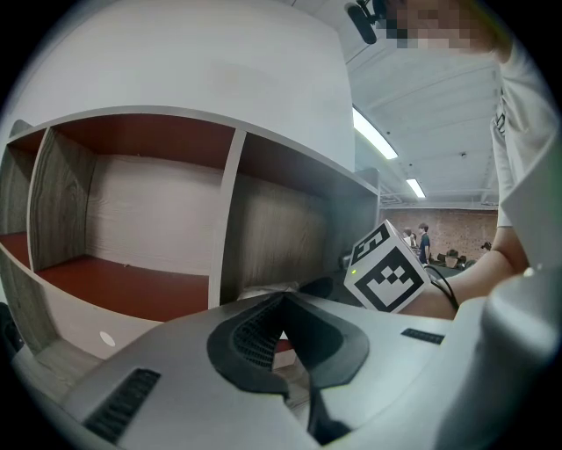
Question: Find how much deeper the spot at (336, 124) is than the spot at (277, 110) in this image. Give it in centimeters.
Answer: 8.4

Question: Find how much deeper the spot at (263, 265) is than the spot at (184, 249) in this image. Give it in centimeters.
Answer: 6.5

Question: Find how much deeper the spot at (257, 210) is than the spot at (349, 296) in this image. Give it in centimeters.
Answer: 12.7

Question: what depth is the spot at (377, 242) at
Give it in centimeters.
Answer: 11.7

